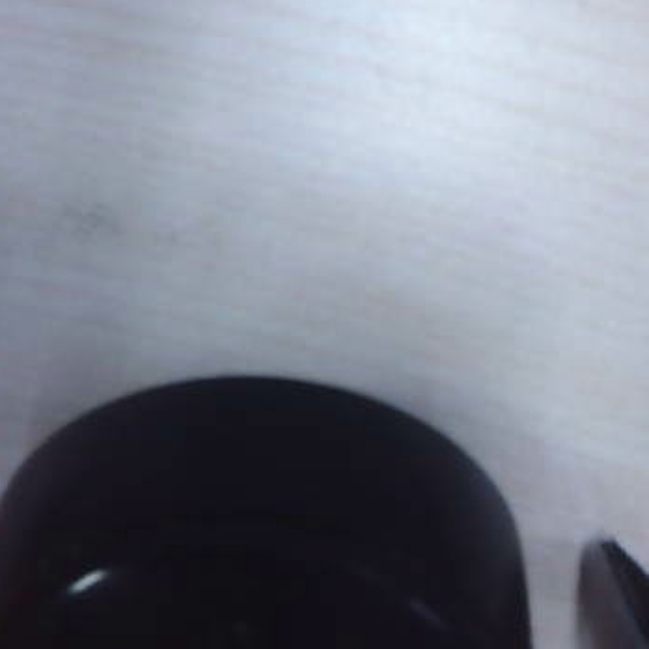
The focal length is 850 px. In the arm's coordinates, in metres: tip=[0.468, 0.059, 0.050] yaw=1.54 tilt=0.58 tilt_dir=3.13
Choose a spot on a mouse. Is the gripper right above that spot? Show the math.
Mouse: pixel (239, 532)
Going straight down, the gripper lands at: (267, 558)
Gap right in the picture ≈ 0.001 m
Gap up in the picture ≈ 0.010 m
Picture right, in the arm's axes = (cos(yaw), sin(yaw)) = (cos(1.54), sin(1.54)) = (0.031, 1.000)
Picture up, in the arm's axes = (-sin(yaw), cos(yaw)) = (-1.000, 0.031)
Move = gap right × picture right + gap up × picture up = 0.001 × (0.031, 1.000) + 0.010 × (-1.000, 0.031) = (-0.010, 0.001) m
New position = tip + move = (0.468, 0.059) + (-0.010, 0.001) = (0.458, 0.060) m
Distance to move = √((-0.010)² + 0.001²) = 0.010 m
Lined up (within 0.02 m)? 0.010 < 0.02, so yes
